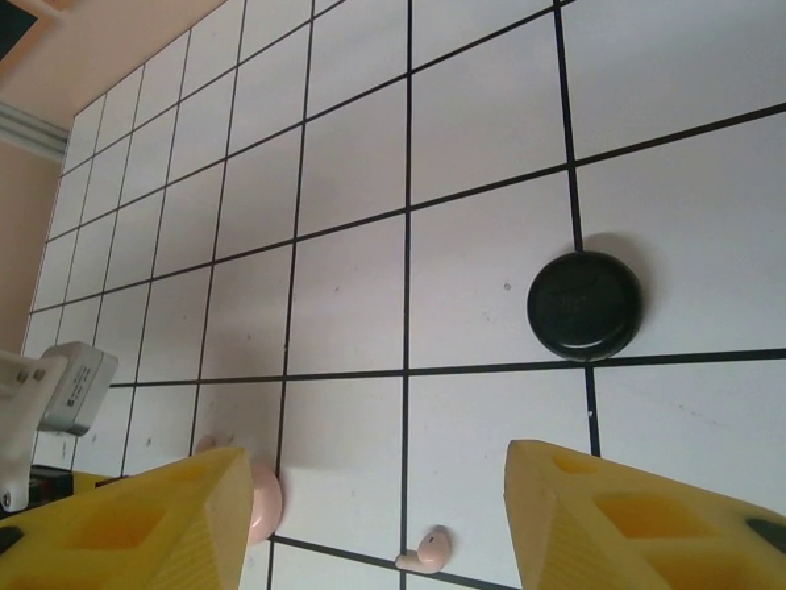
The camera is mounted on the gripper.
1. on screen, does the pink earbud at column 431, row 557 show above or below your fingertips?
below
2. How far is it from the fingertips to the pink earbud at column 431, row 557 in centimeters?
19.1
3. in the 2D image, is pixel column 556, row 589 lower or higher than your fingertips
lower
